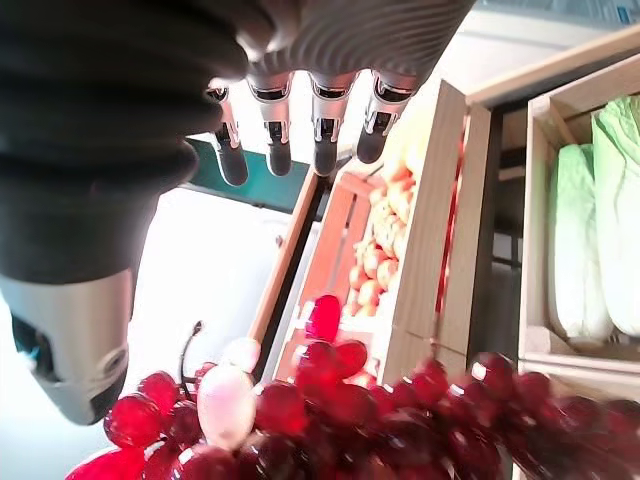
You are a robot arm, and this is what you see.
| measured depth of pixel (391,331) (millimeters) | 422 |
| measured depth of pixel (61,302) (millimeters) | 66 |
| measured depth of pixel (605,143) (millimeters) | 478 |
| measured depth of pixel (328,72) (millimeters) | 90 |
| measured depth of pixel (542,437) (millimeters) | 109 |
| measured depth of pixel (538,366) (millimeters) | 404 |
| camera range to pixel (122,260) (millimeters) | 70 |
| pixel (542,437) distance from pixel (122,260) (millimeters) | 142 |
